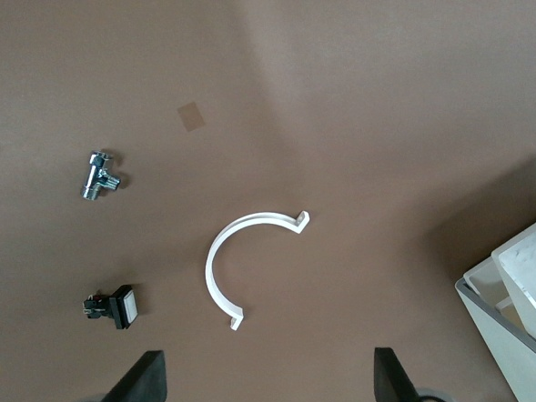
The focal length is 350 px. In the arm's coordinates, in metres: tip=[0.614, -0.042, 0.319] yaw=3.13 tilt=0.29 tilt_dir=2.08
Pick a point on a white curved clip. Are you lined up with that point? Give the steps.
White curved clip: pixel (296, 225)
Spot straight below the gripper: (248, 188)
Error right in the image ≈ 0.061 m
Error up in the image ≈ -0.051 m
Image right, in the arm's axes = (cos(yaw), sin(yaw)) = (cos(3.13), sin(3.13)) = (-1.000, 0.012)
Image up, in the arm's axes = (-sin(yaw), cos(yaw)) = (-0.012, -1.000)
Move = error right · image right + error up · image up = 0.061 · (-1.000, 0.012) + (-0.051) · (-0.012, -1.000) = (-0.060, 0.052) m
New position = tip + move = (0.614, -0.042) + (-0.060, 0.052) = (0.554, 0.010) m
Distance to move = √((-0.060)² + 0.052²) = 0.079 m
Lined up (within 0.02 m)? 0.079 ≥ 0.02, so no
